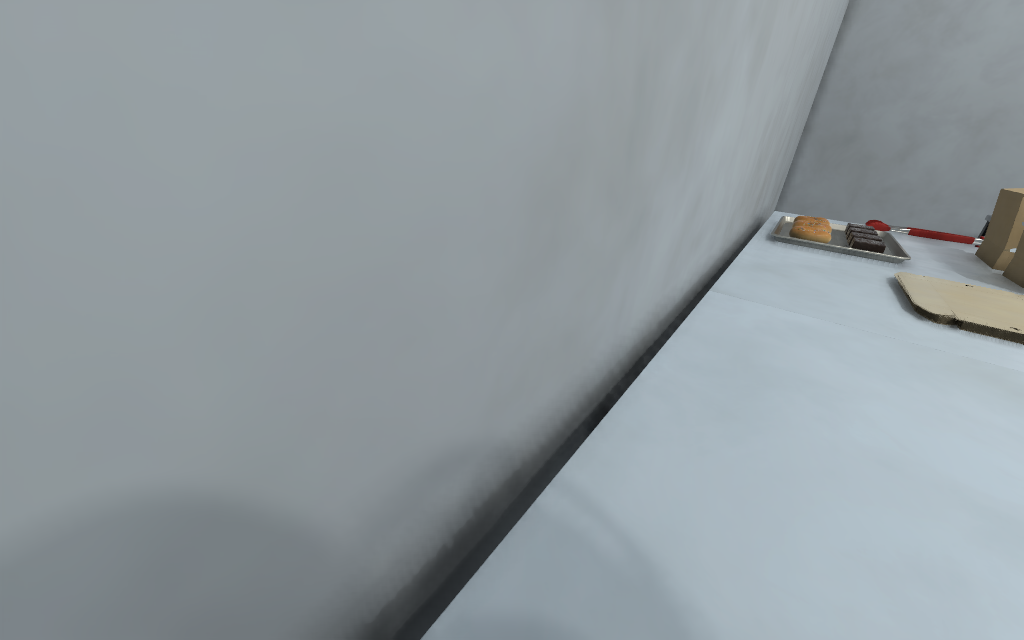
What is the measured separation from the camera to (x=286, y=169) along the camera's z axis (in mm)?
100

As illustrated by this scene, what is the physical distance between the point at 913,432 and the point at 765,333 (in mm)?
178

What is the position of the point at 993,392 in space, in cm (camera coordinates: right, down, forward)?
(49.4, 7.4, 40.9)

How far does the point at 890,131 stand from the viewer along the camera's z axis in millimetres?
1698

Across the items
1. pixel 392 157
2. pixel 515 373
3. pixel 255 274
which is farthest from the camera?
pixel 515 373

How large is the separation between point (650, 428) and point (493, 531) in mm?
143

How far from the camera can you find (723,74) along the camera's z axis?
40.8cm

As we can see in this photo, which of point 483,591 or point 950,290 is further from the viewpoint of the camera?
point 950,290

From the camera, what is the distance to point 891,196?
5.769 feet

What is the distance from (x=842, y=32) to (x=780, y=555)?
235.1cm

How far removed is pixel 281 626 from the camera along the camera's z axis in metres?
0.147

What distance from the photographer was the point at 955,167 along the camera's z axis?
1623 mm

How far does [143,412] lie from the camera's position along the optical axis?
0.299 feet

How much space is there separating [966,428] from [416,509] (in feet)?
1.545

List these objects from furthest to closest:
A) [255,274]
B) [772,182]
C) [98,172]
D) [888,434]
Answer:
[772,182]
[888,434]
[255,274]
[98,172]

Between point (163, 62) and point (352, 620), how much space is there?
0.705 feet

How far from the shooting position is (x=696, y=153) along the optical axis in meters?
0.419

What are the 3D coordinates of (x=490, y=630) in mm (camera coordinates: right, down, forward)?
(-10, 141, 182)

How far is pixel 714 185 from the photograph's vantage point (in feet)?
1.813

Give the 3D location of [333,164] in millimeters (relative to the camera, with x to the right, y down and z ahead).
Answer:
(-49, -43, 109)

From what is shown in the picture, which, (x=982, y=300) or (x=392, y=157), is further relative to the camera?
(x=982, y=300)

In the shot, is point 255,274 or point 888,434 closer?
point 255,274

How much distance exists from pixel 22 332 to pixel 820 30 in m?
1.563
